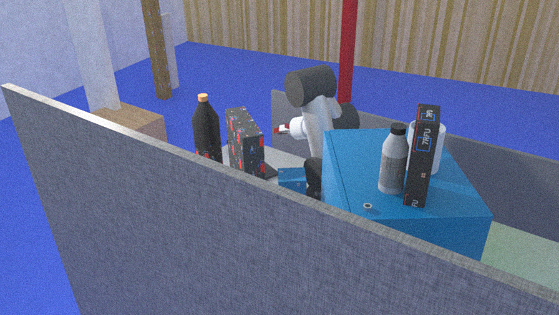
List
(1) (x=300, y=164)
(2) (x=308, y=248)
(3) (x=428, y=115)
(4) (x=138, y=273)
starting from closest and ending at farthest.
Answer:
1. (2) (x=308, y=248)
2. (3) (x=428, y=115)
3. (4) (x=138, y=273)
4. (1) (x=300, y=164)

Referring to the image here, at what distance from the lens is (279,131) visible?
1.57 metres

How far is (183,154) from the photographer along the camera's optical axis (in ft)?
2.41

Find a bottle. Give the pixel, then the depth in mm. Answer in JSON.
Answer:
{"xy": [393, 160], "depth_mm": 865}

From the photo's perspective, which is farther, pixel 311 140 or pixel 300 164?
pixel 300 164

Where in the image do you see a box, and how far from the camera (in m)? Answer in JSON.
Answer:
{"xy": [422, 154], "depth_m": 0.810}

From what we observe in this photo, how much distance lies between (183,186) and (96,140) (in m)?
0.23

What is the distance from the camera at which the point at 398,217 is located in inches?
33.15

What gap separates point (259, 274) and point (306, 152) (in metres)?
1.25

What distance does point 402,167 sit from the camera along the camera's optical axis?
876 millimetres

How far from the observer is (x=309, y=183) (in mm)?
1376

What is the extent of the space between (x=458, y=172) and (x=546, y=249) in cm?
47.7

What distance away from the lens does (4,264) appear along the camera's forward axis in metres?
2.20

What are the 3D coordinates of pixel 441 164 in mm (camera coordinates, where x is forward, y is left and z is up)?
(1003, -364, -16)

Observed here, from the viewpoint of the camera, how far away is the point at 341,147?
107.5cm

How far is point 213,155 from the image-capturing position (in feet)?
4.78

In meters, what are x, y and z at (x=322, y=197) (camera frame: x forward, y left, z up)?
(1.224, -0.117, -0.109)

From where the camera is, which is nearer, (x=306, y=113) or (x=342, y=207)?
(x=342, y=207)

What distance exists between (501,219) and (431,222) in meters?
0.89
